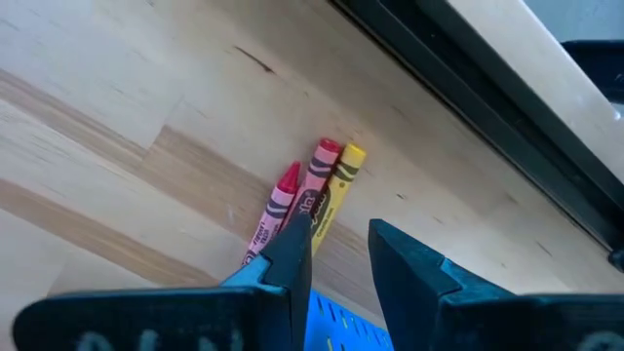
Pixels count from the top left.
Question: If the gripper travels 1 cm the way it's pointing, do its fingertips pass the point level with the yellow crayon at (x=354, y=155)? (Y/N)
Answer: N

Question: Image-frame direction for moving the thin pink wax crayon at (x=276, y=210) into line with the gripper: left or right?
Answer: right

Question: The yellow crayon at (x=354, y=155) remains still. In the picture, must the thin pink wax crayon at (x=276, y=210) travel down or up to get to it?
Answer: up

